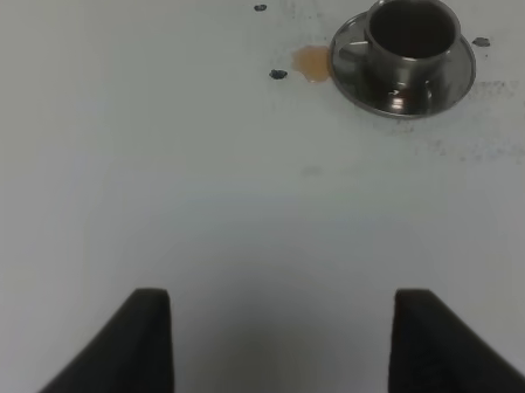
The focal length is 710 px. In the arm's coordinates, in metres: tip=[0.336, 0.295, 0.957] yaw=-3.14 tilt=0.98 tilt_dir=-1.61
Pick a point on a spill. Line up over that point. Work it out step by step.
Spill: at (309, 60)
Where the gripper would land: below the picture
Gap right in the picture ≈ 0.041 m
Gap up in the picture ≈ 0.255 m
Picture right, in the arm's axes = (cos(yaw), sin(yaw)) = (cos(-3.14), sin(-3.14)) = (-1.000, -0.002)
Picture up, in the arm's axes = (-sin(yaw), cos(yaw)) = (0.002, -1.000)
Move = gap right · picture right + gap up · picture up = 0.041 · (-1.000, -0.002) + 0.255 · (0.002, -1.000) = (-0.040, -0.255) m
Goal = tip + move = (0.336, 0.295) + (-0.040, -0.255) = (0.296, 0.040) m
Distance to move = √((-0.040)² + (-0.255)²) = 0.258 m
Lined up already (within 0.02 m)? 0.258 ≥ 0.02, so no
